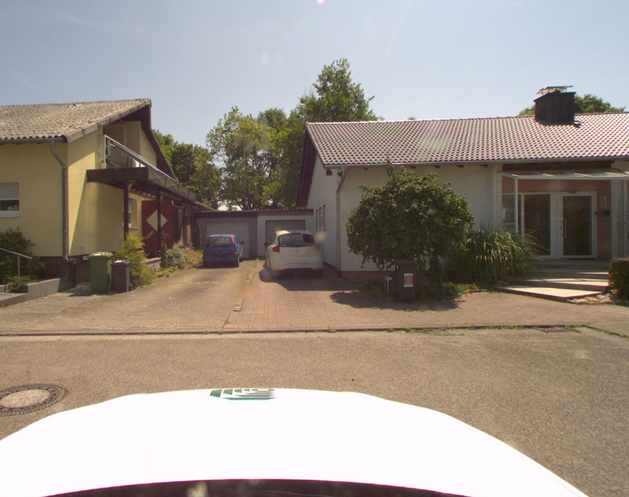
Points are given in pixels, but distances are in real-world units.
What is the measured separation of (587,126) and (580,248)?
5.80 m

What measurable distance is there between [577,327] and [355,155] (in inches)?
307

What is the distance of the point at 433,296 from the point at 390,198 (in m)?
2.41

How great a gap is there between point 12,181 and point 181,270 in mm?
7030

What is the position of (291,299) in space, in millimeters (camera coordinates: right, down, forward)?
(-617, 1173, 9479)

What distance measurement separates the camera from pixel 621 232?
544 inches

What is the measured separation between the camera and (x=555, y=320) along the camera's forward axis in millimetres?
7815

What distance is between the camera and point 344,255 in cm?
1338

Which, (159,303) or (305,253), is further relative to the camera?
(305,253)

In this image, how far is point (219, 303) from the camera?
28.7 ft

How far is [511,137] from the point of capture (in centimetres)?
1567

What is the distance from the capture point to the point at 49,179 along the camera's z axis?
32.4 feet

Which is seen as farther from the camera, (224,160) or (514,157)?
(224,160)

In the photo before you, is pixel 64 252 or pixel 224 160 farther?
pixel 224 160

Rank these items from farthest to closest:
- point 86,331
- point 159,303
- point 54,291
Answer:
point 54,291, point 159,303, point 86,331

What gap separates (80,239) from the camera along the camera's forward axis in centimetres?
1071

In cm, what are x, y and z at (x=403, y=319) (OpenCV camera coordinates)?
(148, 124, 759)

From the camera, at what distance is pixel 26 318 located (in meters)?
6.52

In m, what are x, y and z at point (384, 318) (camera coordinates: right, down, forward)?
(1.17, 1.25, 7.64)

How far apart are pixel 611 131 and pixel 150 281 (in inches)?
664

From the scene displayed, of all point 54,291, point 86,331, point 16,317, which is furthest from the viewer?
point 54,291

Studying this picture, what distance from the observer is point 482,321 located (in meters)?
7.54

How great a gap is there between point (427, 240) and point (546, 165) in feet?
22.9
